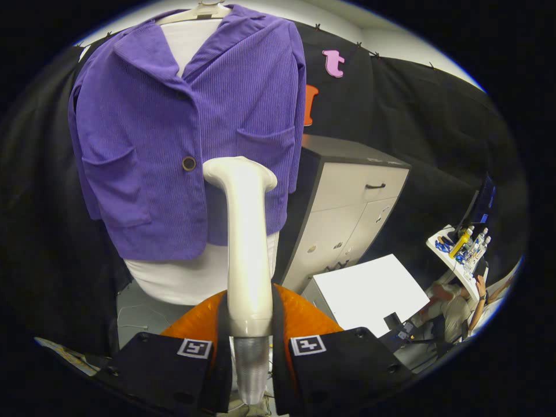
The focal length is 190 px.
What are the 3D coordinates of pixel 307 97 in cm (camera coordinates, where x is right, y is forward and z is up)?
(20.5, 94.9, 76.9)

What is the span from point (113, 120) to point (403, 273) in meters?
1.319

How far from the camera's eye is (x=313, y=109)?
1018 mm

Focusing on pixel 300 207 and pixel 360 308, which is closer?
pixel 300 207

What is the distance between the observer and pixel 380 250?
4.702 feet

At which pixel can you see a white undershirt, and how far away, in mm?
(183, 278), 374 mm

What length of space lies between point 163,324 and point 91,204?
114.6cm

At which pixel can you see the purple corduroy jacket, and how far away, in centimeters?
[178, 133], 24.0 centimeters

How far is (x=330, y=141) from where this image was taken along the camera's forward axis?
656 mm

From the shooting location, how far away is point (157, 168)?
251 millimetres

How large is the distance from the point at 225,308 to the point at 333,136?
4.370ft

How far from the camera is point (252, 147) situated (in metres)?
0.300

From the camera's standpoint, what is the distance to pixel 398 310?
61.1cm

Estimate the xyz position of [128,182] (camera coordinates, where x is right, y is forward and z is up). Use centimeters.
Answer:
(-23.7, 23.4, 5.3)

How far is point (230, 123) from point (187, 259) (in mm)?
317

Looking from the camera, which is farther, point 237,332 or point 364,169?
point 364,169

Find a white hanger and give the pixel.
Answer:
[201, 11]

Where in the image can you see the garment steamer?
(246, 249)

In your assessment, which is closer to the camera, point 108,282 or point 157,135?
point 157,135

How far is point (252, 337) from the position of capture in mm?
87

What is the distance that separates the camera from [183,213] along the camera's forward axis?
0.968 ft
